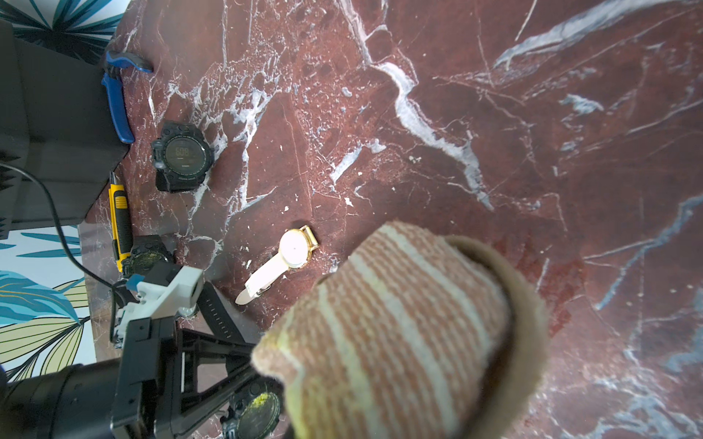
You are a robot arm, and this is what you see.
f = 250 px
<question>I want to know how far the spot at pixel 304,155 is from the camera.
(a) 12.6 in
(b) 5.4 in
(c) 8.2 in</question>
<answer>c</answer>
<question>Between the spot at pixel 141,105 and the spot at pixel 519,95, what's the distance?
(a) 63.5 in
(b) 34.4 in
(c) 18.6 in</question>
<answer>c</answer>
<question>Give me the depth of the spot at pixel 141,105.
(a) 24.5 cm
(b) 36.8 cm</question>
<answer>b</answer>
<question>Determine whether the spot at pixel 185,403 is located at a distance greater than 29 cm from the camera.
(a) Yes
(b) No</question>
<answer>b</answer>
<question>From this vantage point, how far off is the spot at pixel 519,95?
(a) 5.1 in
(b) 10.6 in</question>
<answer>a</answer>
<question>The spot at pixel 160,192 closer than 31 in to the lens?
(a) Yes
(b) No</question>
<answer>a</answer>
